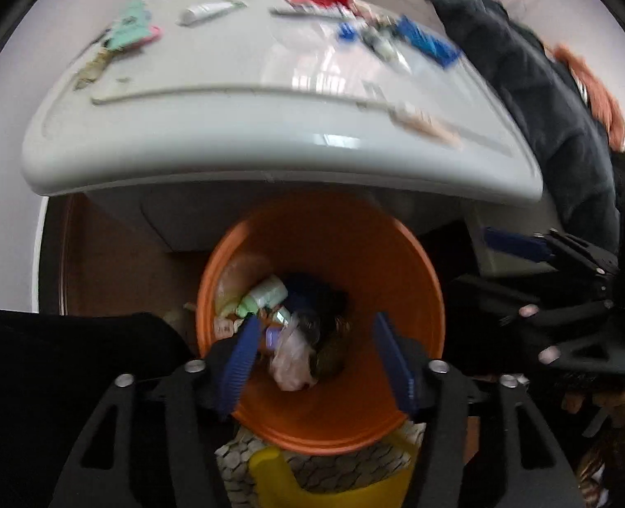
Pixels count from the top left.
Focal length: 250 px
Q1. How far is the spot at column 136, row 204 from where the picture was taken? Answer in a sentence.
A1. The estimated depth of the spot at column 136, row 204 from the camera is 0.213m.

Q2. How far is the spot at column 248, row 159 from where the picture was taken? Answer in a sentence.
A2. The estimated depth of the spot at column 248, row 159 from the camera is 0.140m.

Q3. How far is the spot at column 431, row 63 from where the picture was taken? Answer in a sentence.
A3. The estimated depth of the spot at column 431, row 63 from the camera is 0.279m.

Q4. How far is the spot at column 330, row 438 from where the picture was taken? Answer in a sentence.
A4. The estimated depth of the spot at column 330, row 438 from the camera is 0.185m.

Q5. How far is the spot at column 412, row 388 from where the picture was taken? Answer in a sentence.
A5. The estimated depth of the spot at column 412, row 388 from the camera is 0.069m.

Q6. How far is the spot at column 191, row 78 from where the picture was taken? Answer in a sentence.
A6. The estimated depth of the spot at column 191, row 78 from the camera is 0.146m.

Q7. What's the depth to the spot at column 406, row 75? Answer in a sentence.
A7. Measured from the camera, the spot at column 406, row 75 is 0.231m away.

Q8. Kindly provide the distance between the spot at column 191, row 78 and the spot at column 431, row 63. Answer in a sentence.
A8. The straight-line distance between the spot at column 191, row 78 and the spot at column 431, row 63 is 0.347m.

